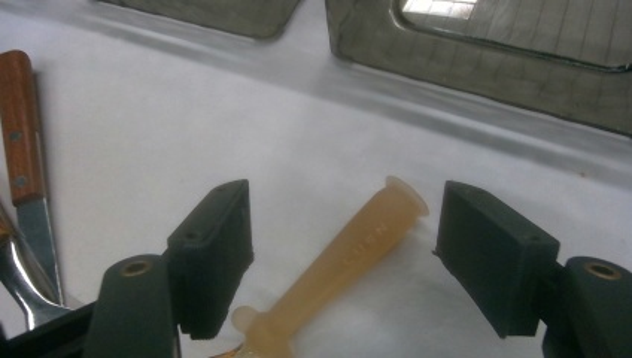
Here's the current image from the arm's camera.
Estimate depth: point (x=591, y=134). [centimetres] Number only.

13.4

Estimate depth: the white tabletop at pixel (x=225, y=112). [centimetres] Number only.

16.5

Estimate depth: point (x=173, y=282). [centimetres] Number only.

6.6

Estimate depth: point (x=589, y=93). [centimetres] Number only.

12.0

